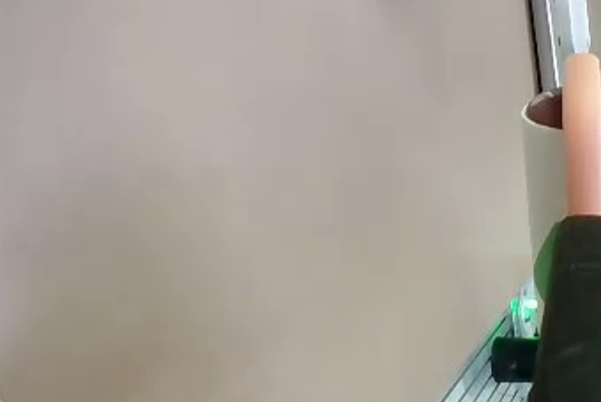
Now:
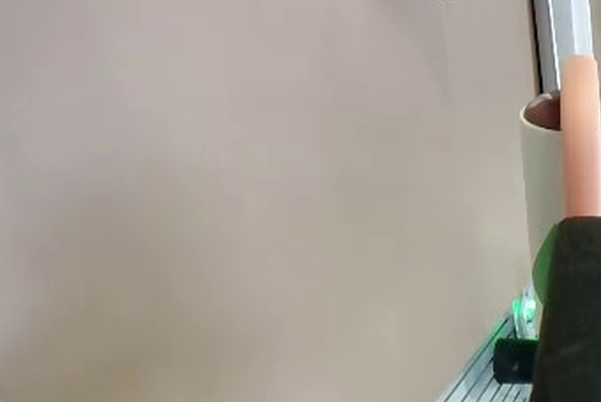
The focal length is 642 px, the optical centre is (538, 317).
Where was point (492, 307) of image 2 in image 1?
[490, 306]
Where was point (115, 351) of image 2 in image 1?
[115, 350]
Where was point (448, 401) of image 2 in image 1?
[446, 399]
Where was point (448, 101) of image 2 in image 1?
[446, 100]
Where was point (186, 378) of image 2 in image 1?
[186, 377]
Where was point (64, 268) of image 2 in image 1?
[64, 267]
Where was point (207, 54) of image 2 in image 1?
[207, 52]
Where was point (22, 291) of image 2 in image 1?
[22, 290]
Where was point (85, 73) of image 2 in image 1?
[85, 71]
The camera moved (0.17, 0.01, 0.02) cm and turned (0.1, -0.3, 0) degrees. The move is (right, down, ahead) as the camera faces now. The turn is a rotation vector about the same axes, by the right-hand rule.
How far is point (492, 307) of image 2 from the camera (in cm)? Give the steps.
In image 1: (490, 306)
Lens distortion: small
With the camera's turn undone = (490, 306) rotated by (-0.1, 0.3, 0) degrees = (493, 307)
Shift in x = 493 − 492 = 1 px, too small to triangulate
Depth ≈ 65.6 cm
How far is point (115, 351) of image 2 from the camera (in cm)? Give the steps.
In image 1: (115, 350)
Lens distortion: too large to triangulate
Depth ≈ 22.4 cm
